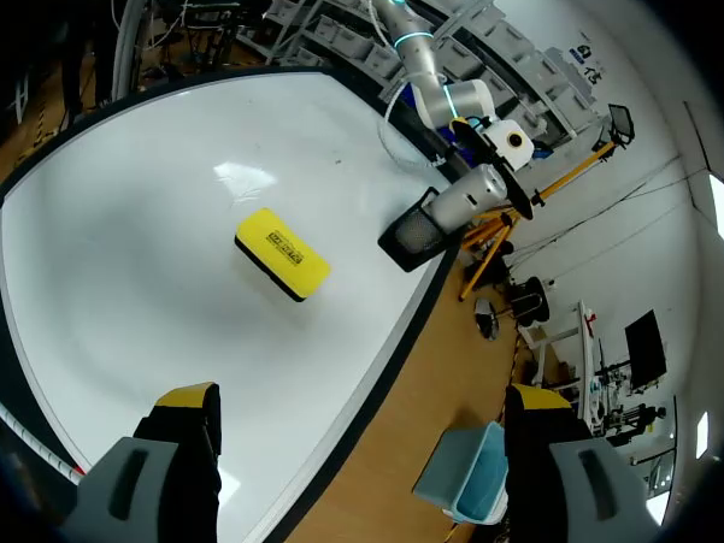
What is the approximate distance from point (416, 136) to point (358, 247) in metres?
0.504

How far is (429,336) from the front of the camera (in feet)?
4.785

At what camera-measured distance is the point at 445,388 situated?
1.351 meters

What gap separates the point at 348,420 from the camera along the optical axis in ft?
0.795

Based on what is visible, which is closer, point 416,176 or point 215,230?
point 215,230

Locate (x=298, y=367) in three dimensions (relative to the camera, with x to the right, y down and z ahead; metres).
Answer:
(-0.066, 0.098, 0.241)

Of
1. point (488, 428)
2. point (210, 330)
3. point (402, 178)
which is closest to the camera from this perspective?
point (210, 330)

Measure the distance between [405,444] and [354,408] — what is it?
1104mm

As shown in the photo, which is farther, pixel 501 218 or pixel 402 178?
pixel 501 218

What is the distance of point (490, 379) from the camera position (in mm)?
1623

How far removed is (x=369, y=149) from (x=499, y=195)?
308mm

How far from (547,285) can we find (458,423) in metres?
1.901

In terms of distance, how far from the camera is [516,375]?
186.5 cm

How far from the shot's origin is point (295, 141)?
0.388 m

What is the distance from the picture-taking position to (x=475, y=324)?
177.4cm

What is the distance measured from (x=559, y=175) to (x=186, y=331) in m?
2.543

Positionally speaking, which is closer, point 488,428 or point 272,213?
point 272,213

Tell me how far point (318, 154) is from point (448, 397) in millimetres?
1466

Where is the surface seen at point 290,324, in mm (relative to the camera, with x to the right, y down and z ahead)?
(-75, 56, 258)

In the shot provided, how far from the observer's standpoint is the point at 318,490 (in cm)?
18.7

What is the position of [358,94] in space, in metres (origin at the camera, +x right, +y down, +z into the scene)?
(-0.011, -0.527, 0.623)

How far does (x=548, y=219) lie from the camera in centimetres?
189.9

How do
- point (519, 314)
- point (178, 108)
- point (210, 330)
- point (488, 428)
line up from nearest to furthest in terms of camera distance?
point (210, 330) < point (178, 108) < point (488, 428) < point (519, 314)
